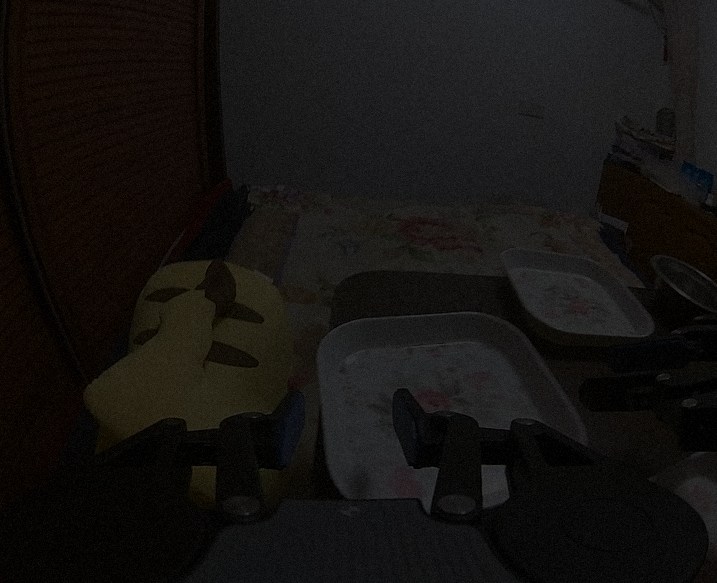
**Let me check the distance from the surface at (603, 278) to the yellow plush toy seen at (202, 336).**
44.8cm

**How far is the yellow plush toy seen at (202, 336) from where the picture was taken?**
35.1cm

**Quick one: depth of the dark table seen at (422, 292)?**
33.0cm

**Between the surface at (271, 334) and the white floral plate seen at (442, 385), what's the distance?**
27.8cm

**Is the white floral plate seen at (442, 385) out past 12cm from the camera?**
yes

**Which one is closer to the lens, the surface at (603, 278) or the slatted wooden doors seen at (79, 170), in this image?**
the surface at (603, 278)

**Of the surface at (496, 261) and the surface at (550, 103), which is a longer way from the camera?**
the surface at (550, 103)

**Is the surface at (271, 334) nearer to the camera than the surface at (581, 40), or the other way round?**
the surface at (271, 334)

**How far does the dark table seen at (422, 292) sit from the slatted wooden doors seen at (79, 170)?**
60.3cm

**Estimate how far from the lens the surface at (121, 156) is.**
59.8cm

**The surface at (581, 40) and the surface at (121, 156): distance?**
236.1cm

